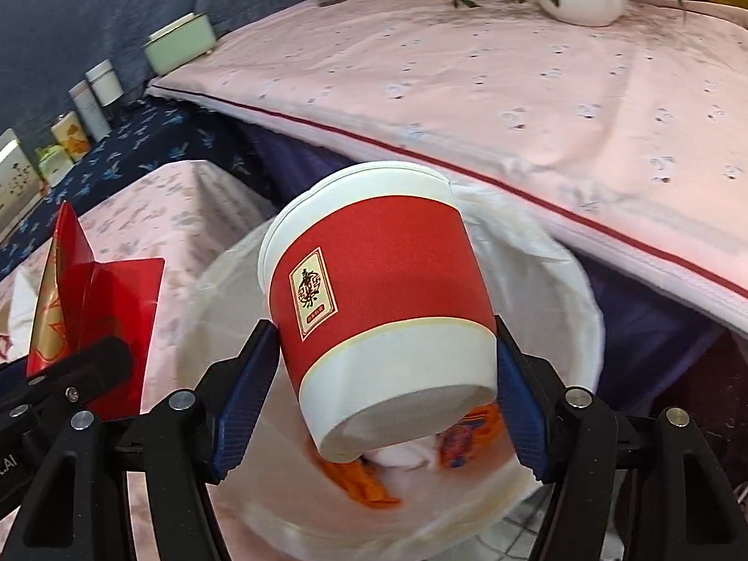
est. distance the red-and-white paper cup located at [378, 304] to the white-lined trash bin located at [545, 250]:
14.6 cm
estimated width of the red-and-white paper cup:
6.2 cm
the red-and-white paper cup or the white-lined trash bin nearer camera:
the red-and-white paper cup
